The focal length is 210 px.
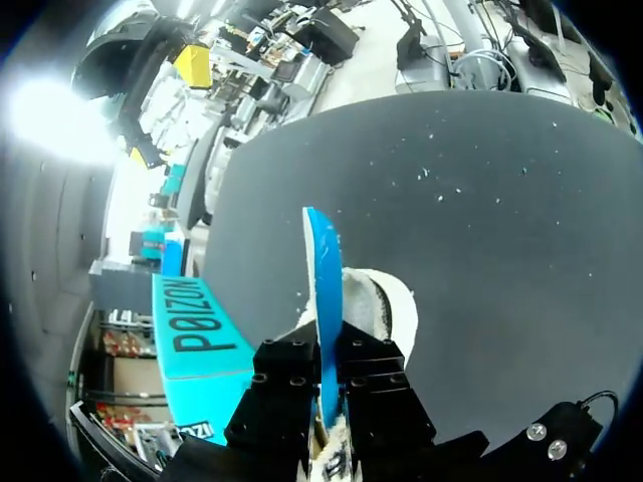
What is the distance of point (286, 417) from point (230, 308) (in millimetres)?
374

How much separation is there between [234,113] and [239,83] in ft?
3.29

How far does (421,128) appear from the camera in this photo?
0.534 ft

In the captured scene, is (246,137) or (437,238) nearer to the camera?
(437,238)

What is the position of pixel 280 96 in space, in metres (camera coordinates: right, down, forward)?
(-0.475, -1.531, 1.741)

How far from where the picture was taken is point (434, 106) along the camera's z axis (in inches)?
6.07

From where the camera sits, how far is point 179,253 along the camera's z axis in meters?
1.10

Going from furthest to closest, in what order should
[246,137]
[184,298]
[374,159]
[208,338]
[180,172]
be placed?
[180,172] > [246,137] > [184,298] > [208,338] > [374,159]

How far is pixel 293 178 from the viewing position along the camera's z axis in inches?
11.21

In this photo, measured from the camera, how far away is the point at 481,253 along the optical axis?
0.12 meters

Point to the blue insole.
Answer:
(322, 291)

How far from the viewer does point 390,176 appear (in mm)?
181

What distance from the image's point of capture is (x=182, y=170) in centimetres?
210.8

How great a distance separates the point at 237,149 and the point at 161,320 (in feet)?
1.56

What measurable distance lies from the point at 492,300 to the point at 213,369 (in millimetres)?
311

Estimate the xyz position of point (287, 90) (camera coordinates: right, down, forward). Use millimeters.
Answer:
(-350, -1383, 1492)

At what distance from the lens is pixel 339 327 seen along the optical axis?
3.64 inches

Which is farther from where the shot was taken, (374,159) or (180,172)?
(180,172)
